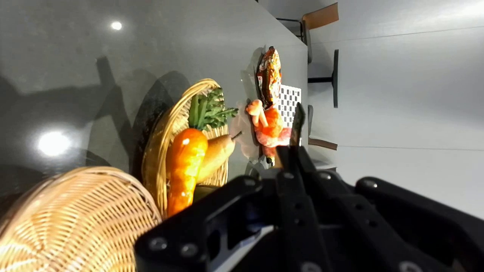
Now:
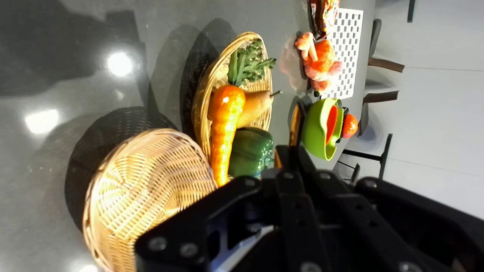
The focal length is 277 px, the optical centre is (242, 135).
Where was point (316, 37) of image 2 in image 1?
[264, 107]
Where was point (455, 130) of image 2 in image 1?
hidden
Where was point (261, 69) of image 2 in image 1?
[223, 117]
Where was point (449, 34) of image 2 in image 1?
[368, 118]
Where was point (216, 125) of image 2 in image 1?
[174, 170]
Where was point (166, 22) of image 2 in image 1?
[119, 61]
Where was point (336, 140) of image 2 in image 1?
hidden
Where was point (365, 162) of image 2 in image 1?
hidden
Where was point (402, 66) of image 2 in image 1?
[335, 145]
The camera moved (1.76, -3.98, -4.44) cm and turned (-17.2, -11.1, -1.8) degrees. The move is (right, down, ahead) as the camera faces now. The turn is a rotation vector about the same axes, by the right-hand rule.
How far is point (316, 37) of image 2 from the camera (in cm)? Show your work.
In image 1: (264, 107)
Lens distortion: small
With the camera's turn undone = (264, 107) rotated by (17.2, 11.1, 1.8) degrees = (327, 16)
Disparity in y = 16 - 37 = -21 px
Pixels from centre = 16 - 135 = -119 px
Depth = (focal length * move down - pixels from centre * move ahead) / disparity = (277 * (-3.98) - (-119) * (-4.44)) / (-21) = (-1102.46 - 528.36) / (-21) = -1630.82 / (-21) = 77.7 cm
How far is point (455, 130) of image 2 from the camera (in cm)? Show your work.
In image 1: hidden, so can't triangulate
Depth ≈ 262.3 cm
